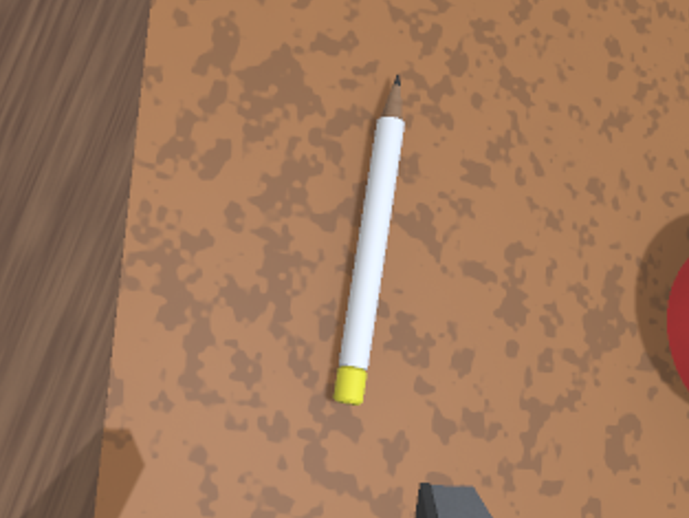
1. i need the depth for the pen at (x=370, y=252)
Approximately 0.266 m
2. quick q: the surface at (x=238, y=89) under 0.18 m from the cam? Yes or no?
No
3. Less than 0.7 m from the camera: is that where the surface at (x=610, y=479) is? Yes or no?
Yes
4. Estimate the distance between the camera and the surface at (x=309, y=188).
Approximately 0.270 m
